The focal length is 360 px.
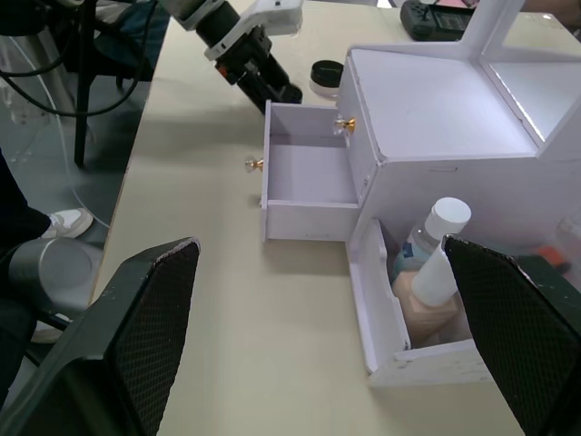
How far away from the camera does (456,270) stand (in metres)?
0.098

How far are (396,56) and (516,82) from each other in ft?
0.361

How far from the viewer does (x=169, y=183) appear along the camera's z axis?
1.230ft

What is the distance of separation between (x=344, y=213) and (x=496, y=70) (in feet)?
0.659

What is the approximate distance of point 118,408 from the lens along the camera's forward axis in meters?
0.060

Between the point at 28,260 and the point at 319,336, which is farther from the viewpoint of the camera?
the point at 28,260

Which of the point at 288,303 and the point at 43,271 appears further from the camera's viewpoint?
the point at 43,271

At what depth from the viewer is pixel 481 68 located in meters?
0.345

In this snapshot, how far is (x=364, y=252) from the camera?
29.8 cm

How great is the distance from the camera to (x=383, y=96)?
0.295 m

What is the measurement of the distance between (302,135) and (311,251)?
0.136m

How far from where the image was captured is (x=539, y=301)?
0.218 feet

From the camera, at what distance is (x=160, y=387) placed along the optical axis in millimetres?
73

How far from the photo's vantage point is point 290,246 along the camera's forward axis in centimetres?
34.0

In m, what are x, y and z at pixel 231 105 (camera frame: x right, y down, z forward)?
(-0.077, -0.136, 0.462)

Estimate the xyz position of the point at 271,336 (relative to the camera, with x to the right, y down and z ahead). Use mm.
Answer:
(-16, 98, 284)

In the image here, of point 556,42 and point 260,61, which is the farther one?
point 556,42

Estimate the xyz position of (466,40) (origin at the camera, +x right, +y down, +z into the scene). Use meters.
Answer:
(0.168, -0.166, 0.347)

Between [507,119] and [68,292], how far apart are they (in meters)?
0.497

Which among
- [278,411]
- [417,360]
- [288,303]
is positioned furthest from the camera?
[288,303]

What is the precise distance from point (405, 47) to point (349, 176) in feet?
0.444

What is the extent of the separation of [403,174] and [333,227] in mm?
88

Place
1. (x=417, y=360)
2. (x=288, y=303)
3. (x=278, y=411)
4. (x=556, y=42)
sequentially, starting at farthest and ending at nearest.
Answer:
(x=556, y=42) > (x=288, y=303) > (x=278, y=411) > (x=417, y=360)
